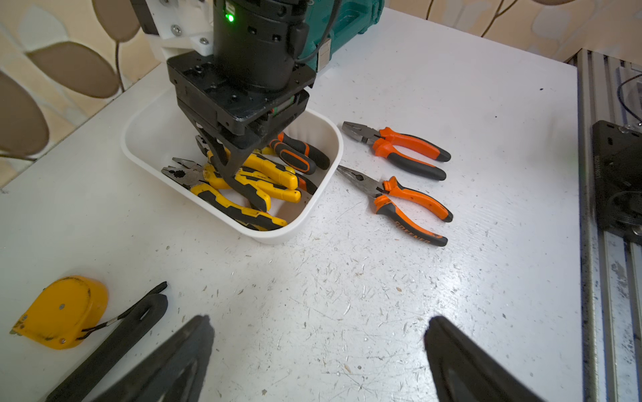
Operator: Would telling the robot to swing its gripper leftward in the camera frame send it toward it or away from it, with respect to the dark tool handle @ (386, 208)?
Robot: away from it
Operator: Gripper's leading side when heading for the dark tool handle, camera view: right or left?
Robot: right
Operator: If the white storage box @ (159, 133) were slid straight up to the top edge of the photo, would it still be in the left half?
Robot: yes
